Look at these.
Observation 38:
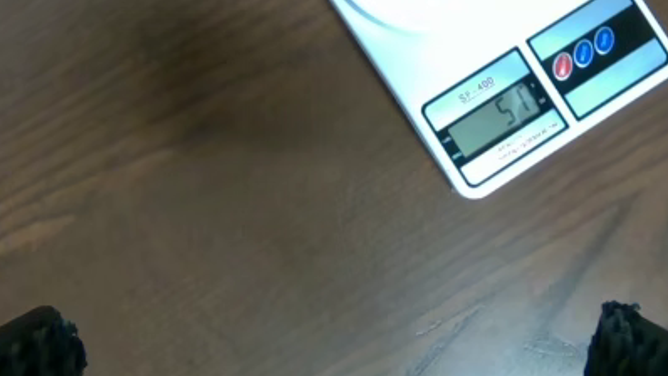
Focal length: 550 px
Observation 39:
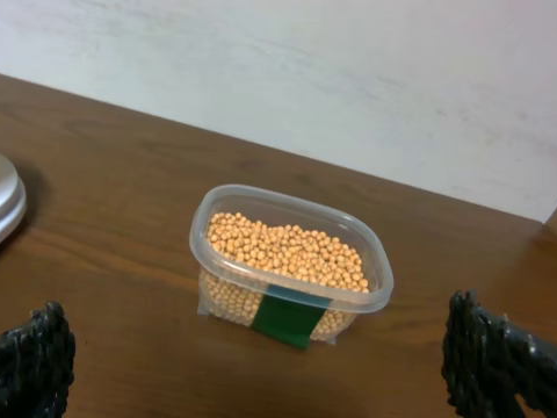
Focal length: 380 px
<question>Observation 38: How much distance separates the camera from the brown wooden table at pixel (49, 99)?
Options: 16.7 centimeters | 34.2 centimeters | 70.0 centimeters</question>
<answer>34.2 centimeters</answer>
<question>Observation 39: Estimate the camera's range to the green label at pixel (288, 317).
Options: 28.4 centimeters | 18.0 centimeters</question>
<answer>28.4 centimeters</answer>
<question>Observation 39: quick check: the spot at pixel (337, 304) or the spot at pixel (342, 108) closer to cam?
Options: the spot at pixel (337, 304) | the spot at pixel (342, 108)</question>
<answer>the spot at pixel (337, 304)</answer>
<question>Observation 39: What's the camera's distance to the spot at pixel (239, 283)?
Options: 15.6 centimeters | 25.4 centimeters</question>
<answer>25.4 centimeters</answer>
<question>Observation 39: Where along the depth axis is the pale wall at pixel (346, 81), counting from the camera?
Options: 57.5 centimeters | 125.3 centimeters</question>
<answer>57.5 centimeters</answer>
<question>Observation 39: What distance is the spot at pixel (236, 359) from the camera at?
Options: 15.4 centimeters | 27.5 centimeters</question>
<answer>27.5 centimeters</answer>
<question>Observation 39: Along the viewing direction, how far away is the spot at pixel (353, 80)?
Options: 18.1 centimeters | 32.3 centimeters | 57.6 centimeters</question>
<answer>57.6 centimeters</answer>
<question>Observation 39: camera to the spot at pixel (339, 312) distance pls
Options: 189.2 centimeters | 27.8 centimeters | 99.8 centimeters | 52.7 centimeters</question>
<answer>27.8 centimeters</answer>
